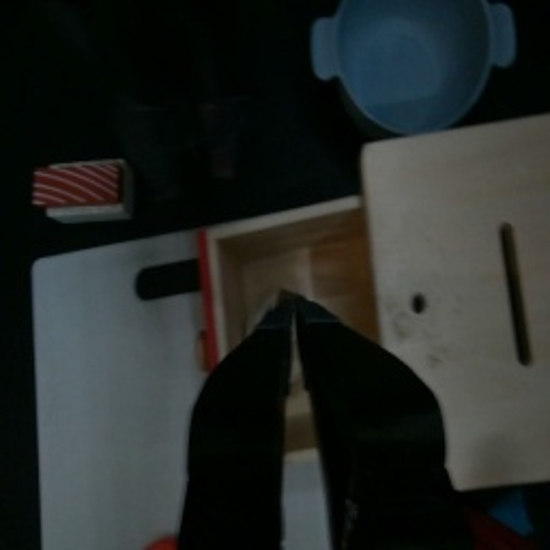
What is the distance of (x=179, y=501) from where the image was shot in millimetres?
289

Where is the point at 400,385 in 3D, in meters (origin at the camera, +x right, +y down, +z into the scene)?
(0.030, 0.019, 0.077)

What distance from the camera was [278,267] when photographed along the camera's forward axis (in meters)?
0.300

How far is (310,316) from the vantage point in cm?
12.0

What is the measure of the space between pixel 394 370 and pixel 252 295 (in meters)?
0.219

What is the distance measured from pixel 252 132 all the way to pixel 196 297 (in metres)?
0.130

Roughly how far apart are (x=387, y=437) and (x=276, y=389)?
0.026m

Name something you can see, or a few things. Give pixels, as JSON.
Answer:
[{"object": "wooden box", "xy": [462, 205]}]

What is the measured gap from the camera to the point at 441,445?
0.070 m

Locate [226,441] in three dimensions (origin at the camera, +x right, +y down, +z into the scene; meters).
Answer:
(-0.010, 0.026, 0.070)

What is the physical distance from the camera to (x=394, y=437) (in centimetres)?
7.0

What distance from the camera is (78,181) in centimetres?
30.9

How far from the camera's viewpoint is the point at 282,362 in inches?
3.65

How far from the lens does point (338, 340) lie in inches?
3.98
